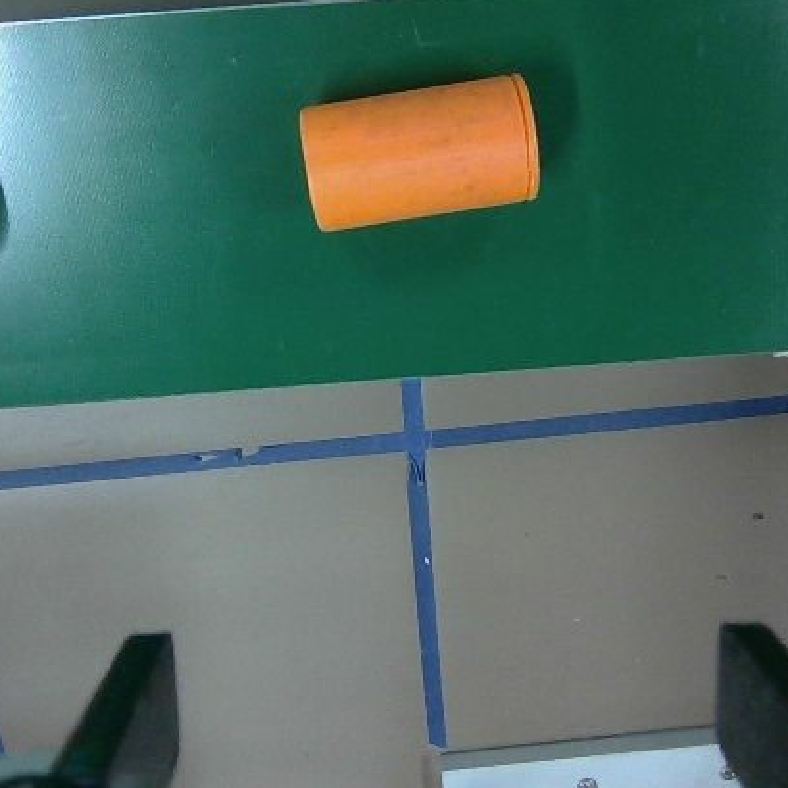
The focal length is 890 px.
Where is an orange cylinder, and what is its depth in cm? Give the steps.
Pixel: (441, 148)
Edge pixels: (305, 171), (535, 135)
Size in the image = sqrt((535 - 305)**2 + (171 - 135)**2) = 233 px
Actual size ~ 8.2 cm
Distance = focal length * actual size / size in the image = 890 * 8.2 / 233 = 31.3 cm
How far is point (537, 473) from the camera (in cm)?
45.8
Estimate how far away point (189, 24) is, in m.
0.332
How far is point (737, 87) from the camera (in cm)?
34.1
